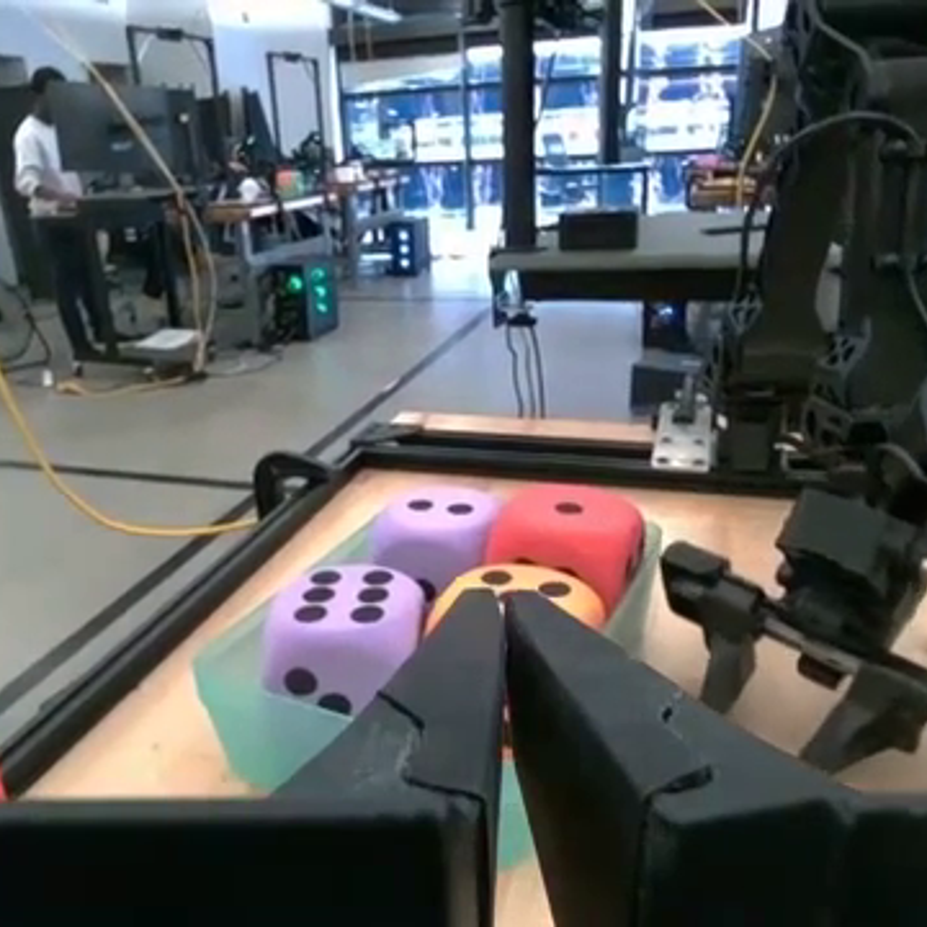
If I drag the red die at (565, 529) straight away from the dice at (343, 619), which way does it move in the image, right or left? Right
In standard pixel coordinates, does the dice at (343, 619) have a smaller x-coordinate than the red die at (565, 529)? Yes
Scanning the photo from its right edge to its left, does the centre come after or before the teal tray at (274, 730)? Before
